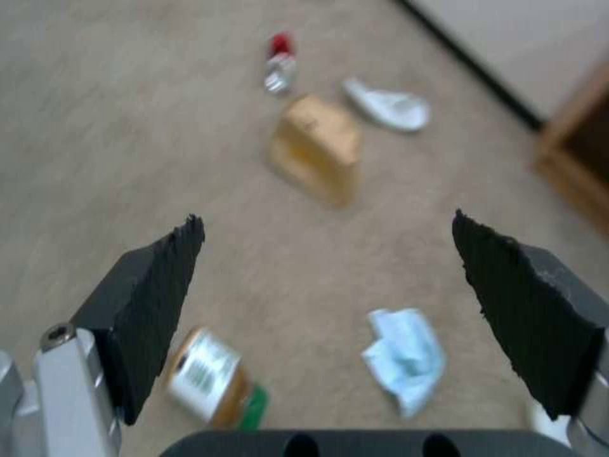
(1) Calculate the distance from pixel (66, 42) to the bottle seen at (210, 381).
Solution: ~0.540 metres
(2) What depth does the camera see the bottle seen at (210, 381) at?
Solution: ~0.295 metres
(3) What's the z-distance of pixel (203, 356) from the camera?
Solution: ~0.306 metres
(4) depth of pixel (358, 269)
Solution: ~0.529 metres
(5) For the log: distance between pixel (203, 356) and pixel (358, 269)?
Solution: ~0.297 metres
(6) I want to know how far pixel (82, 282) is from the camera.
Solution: ~0.349 metres
